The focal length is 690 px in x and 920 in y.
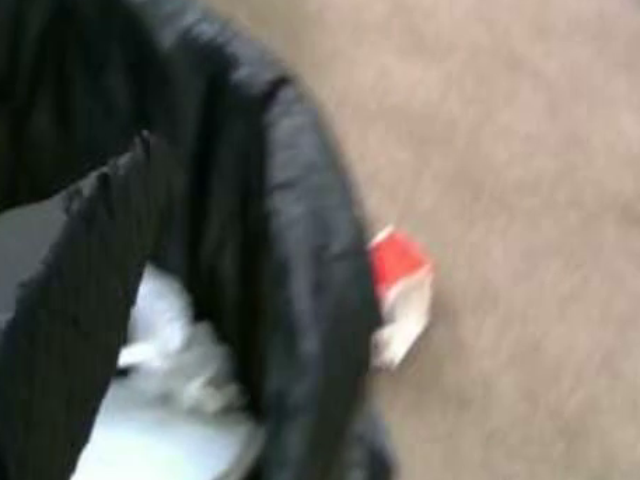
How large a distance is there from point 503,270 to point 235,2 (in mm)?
490

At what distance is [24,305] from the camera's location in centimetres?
8.7

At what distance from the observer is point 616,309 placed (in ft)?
2.872

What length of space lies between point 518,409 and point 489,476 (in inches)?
3.24

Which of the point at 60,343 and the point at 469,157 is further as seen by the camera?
the point at 469,157

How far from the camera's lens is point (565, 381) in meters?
0.790

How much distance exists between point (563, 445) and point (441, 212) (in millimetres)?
268

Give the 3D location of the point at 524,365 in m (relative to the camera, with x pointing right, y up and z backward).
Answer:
(0.238, -0.109, -0.785)

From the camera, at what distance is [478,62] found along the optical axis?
1.110 meters

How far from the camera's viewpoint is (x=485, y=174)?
0.955m

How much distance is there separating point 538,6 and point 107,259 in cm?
130.6

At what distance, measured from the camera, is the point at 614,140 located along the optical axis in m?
1.093

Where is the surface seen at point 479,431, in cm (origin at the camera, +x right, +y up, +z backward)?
(17.0, -15.2, -72.4)

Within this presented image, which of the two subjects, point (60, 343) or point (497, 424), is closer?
point (60, 343)

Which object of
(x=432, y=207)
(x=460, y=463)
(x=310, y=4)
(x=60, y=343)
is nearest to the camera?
(x=60, y=343)

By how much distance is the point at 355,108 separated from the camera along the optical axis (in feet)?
3.151

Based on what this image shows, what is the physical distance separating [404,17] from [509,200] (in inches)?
12.87

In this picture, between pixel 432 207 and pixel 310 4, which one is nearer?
pixel 432 207

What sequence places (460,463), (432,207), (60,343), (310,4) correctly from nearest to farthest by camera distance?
(60,343) < (460,463) < (432,207) < (310,4)

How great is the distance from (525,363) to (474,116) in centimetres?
34.3

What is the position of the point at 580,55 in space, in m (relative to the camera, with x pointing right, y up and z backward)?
(0.484, 0.257, -1.214)

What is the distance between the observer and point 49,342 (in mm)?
91

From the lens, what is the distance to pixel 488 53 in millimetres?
1135
